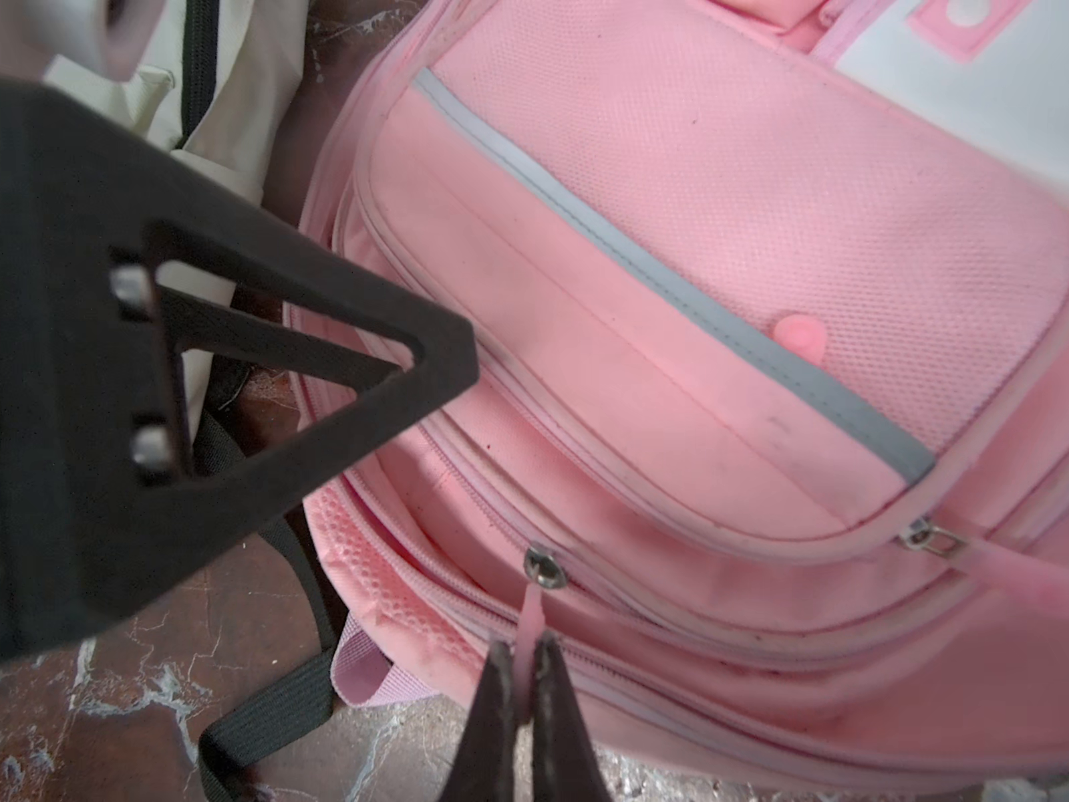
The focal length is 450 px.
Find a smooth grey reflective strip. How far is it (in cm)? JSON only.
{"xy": [813, 385], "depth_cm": 11.3}
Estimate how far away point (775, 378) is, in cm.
11.6
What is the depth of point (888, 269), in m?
0.126
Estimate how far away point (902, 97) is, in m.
0.143
